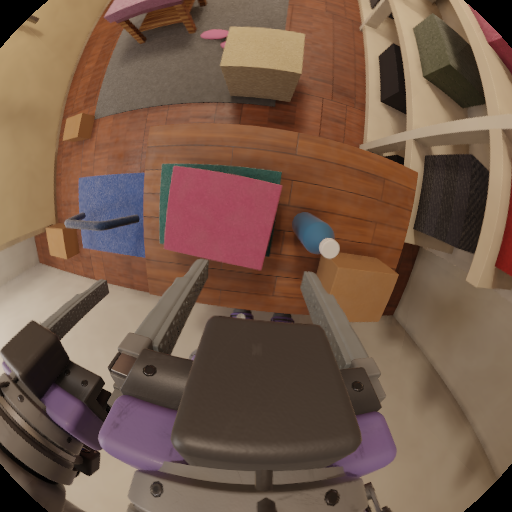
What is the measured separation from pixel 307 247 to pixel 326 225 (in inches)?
2.34

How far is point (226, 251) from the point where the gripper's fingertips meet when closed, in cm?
24.6

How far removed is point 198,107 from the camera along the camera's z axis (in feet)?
3.29

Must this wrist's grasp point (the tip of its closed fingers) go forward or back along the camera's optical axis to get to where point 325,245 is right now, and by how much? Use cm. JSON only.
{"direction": "forward", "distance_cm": 15.7}

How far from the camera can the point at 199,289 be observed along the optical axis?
0.14 m

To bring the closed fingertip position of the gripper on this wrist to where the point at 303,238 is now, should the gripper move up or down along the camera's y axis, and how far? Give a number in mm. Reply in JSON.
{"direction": "up", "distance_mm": 51}

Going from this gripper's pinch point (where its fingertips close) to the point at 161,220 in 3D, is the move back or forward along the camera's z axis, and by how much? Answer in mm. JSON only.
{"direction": "forward", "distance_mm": 275}

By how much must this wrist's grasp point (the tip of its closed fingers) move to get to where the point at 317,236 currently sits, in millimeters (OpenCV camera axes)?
(116, -53, 194)

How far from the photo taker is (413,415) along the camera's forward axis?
584 mm

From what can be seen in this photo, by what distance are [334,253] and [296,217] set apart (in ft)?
0.66

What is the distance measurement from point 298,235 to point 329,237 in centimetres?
9.9

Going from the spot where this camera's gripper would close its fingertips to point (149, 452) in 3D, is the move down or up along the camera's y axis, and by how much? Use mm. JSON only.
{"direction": "down", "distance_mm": 29}

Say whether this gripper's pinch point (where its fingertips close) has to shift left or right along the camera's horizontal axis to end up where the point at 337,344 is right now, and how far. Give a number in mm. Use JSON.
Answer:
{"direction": "right", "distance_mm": 40}

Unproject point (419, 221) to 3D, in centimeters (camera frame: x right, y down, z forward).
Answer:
(73.1, -15.4, 66.8)

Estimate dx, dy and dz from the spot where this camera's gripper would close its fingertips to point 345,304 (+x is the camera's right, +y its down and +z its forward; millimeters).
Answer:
(234, 111, 305)

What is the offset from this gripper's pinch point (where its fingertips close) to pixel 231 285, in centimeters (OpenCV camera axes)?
(-7.5, 7.5, 43.4)

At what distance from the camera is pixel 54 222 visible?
1192 millimetres

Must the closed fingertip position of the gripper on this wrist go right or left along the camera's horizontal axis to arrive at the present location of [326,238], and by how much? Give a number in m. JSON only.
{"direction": "right", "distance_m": 0.125}

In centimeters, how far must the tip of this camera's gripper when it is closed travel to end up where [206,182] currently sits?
26.3

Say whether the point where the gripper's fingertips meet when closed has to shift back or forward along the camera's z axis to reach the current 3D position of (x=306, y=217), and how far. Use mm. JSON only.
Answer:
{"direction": "forward", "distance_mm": 280}
